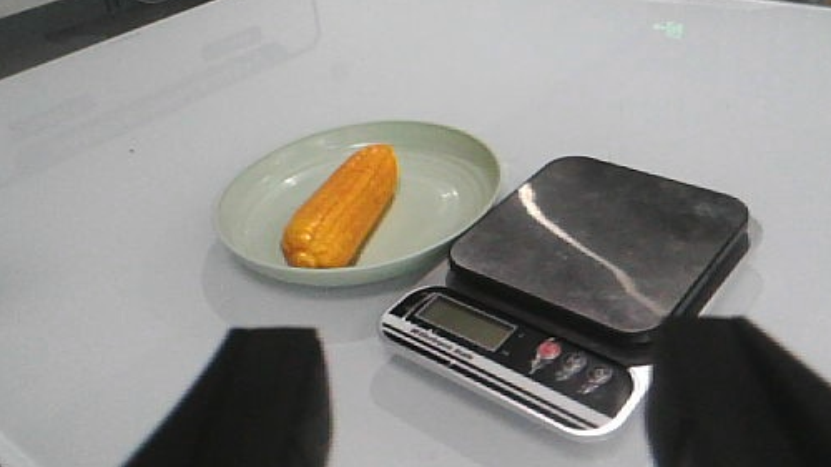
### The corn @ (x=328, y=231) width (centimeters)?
Best guess: 4.4 centimeters.

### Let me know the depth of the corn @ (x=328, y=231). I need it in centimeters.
About 49.9 centimeters from the camera.

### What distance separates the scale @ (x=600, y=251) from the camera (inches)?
Close to 18.0 inches.

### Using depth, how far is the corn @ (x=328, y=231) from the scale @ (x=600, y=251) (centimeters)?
I get 16.5 centimeters.

